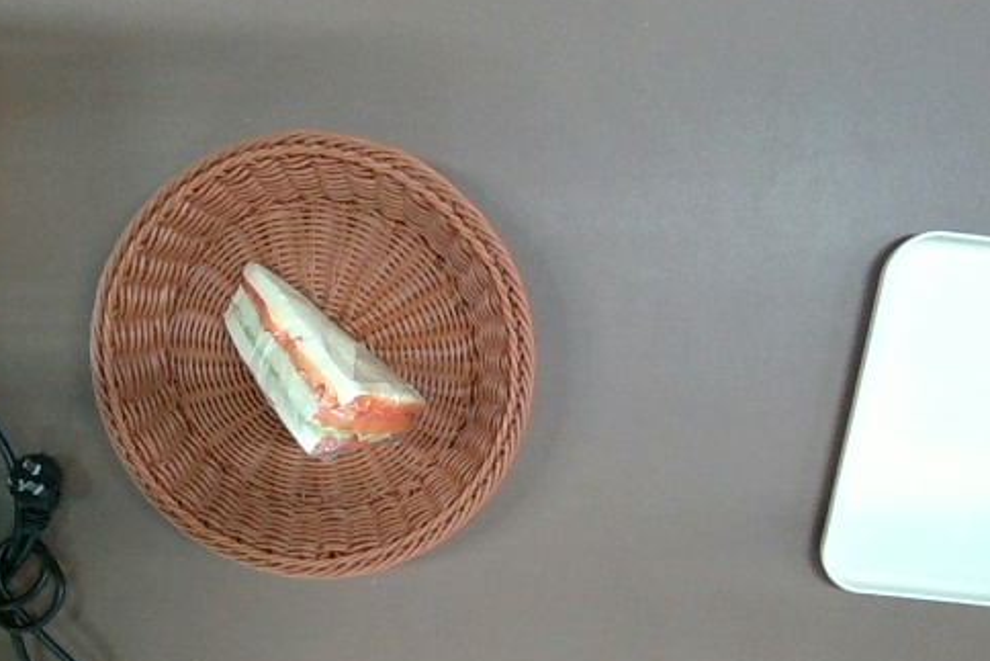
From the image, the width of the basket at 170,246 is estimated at 0.29 m.
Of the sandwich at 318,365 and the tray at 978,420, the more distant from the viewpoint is the tray.
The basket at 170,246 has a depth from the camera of 0.52 m.
